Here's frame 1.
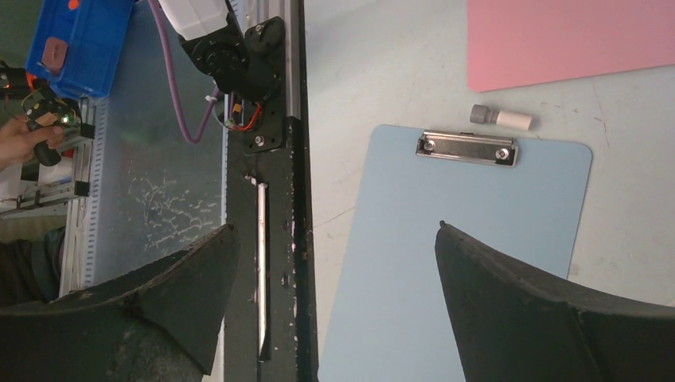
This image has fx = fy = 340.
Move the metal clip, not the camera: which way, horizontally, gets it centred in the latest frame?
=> left
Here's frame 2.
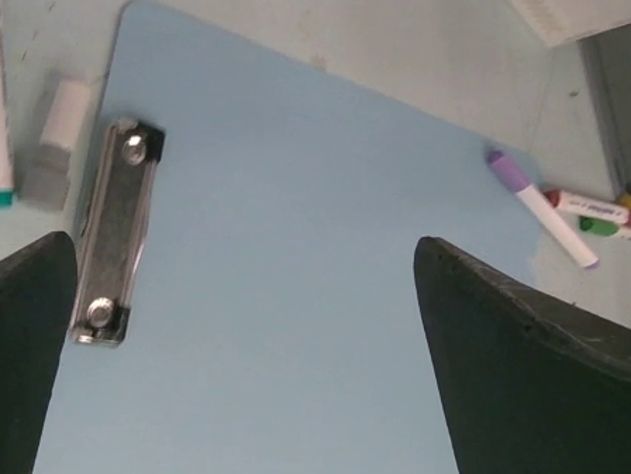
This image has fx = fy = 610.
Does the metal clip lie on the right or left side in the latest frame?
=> left
